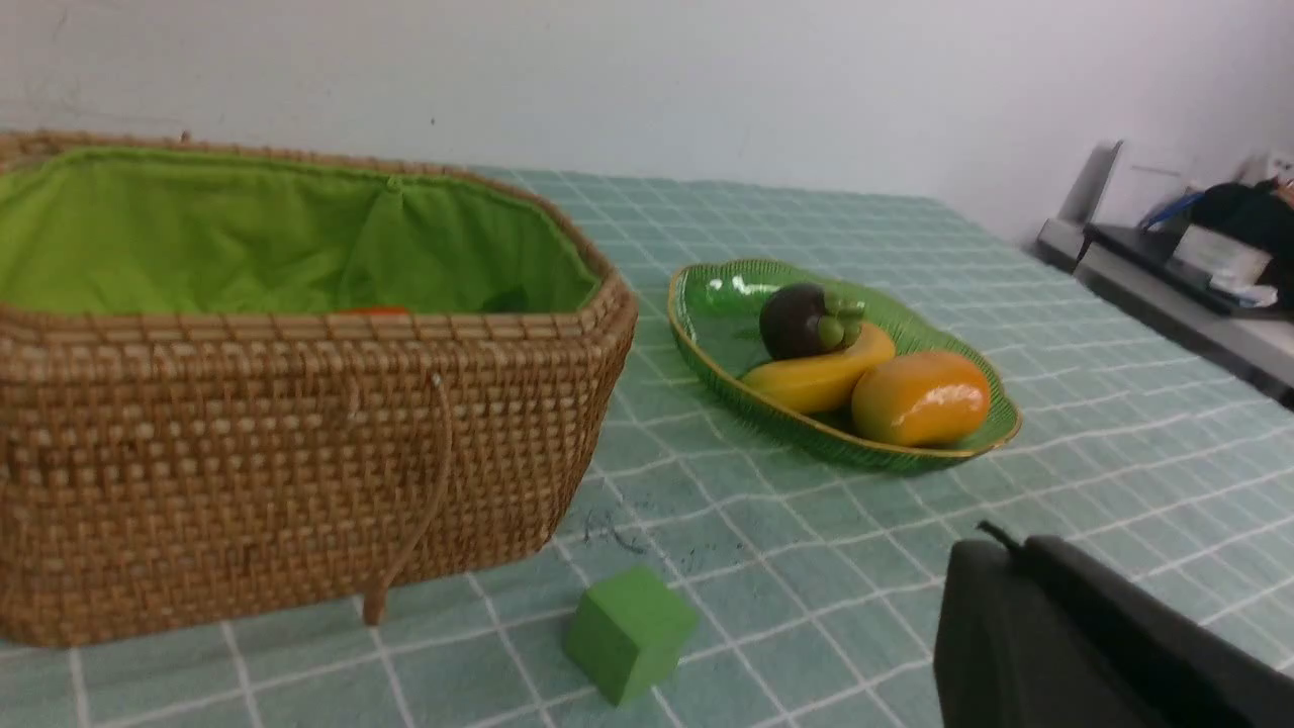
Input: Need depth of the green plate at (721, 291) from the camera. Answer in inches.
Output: It's 27.1 in away.
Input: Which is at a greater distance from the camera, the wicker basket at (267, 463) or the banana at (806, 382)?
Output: It would be the banana.
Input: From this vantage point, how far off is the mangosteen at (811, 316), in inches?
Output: Somewhere near 24.3 in.
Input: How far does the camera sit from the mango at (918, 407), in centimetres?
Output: Around 56.2 cm.
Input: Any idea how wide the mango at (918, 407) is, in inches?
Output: Somewhere near 2.5 in.
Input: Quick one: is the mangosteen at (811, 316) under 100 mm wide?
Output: Yes.
